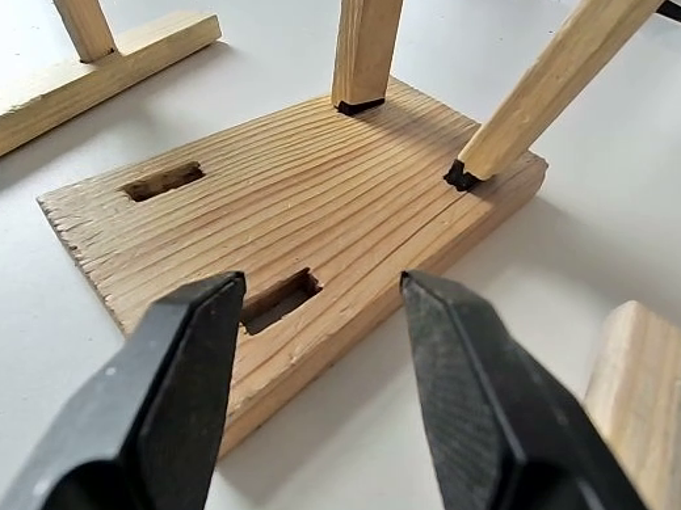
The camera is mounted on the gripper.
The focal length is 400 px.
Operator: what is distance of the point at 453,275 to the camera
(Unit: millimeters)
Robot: 201 millimeters
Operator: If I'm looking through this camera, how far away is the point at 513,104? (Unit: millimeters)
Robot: 179 millimeters
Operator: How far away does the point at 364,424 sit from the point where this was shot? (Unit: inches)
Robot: 6 inches
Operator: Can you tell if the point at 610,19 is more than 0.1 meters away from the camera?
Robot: Yes
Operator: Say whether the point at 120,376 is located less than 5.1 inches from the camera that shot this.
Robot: Yes
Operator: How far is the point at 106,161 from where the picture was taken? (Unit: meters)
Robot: 0.23 meters
